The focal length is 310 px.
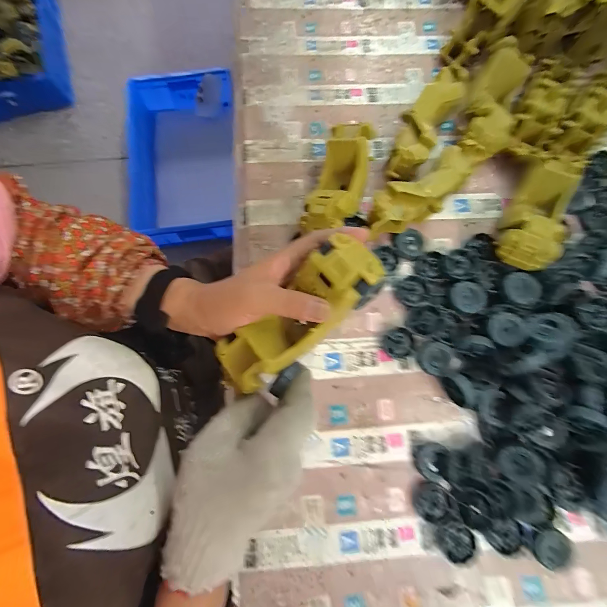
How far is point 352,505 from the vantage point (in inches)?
13.35

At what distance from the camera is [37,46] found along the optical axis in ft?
3.93

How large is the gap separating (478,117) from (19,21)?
174.6 centimetres

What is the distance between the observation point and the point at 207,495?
217 millimetres

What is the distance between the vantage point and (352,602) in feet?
1.05

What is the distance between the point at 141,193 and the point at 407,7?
1.11m

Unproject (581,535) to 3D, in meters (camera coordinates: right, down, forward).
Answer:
(0.298, 0.249, 0.333)

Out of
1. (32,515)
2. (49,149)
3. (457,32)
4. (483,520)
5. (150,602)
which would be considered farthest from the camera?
(49,149)

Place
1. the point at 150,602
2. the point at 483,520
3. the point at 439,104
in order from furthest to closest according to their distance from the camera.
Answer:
the point at 439,104, the point at 483,520, the point at 150,602

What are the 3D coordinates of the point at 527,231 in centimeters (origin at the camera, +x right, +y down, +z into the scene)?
(24.3, -7.8, 33.7)

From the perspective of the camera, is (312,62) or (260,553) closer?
(260,553)

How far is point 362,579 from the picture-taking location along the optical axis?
0.33 meters

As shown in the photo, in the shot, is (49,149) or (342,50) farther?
(49,149)

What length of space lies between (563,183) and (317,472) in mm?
450

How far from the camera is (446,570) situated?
329mm

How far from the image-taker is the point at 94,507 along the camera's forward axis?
0.21m

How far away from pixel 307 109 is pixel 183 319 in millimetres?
366

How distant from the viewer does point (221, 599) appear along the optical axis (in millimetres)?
240

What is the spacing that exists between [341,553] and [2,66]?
1.81m

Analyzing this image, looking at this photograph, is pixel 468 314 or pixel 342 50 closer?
pixel 468 314

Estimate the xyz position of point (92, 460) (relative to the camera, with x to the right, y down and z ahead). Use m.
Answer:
(-0.151, 0.113, 0.222)

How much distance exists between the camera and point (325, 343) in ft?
1.23

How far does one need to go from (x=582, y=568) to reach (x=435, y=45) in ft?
2.36
